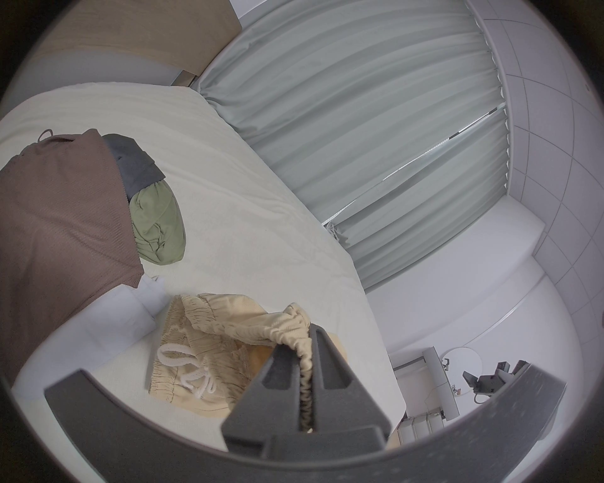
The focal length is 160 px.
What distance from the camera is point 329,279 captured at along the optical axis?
0.79m

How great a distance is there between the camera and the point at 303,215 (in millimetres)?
1064

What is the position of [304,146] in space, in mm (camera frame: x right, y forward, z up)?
(18, 1017, 649)

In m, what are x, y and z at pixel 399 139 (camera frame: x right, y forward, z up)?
(0.739, 0.985, 0.772)

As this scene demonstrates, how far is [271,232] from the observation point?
56.2 cm

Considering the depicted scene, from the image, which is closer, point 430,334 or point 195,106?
point 195,106

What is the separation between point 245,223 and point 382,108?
1178 millimetres

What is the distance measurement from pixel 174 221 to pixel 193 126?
521 millimetres

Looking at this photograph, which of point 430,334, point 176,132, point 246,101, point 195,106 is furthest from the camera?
point 430,334

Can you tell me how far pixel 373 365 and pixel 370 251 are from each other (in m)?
1.28

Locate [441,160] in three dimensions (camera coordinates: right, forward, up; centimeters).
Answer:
(123.3, 106.4, 72.0)

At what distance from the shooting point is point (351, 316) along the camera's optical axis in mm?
750

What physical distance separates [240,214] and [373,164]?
1105 mm

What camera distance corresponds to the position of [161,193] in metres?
0.22

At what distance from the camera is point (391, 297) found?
6.319 ft

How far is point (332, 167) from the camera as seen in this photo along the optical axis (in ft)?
3.68

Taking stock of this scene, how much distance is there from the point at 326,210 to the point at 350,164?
0.42 m

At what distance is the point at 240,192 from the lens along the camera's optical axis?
0.53m

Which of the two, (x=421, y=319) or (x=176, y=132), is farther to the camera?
(x=421, y=319)

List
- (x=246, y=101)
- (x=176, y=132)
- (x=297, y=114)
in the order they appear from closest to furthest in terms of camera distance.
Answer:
(x=176, y=132)
(x=246, y=101)
(x=297, y=114)

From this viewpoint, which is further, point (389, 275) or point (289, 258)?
point (389, 275)

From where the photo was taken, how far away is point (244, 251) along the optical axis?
392 millimetres

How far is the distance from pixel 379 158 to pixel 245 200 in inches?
42.35
